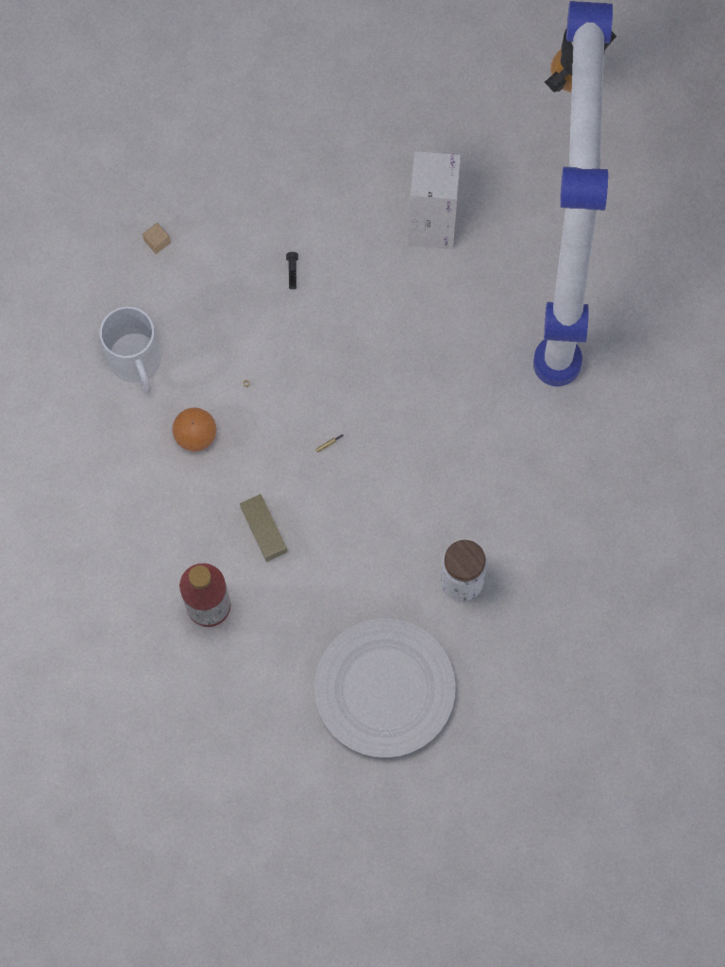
width of the jar at pixel column 463, row 570: 0.06 meters.
estimated depth of the bottle at pixel column 205, row 594: 3.34 meters.
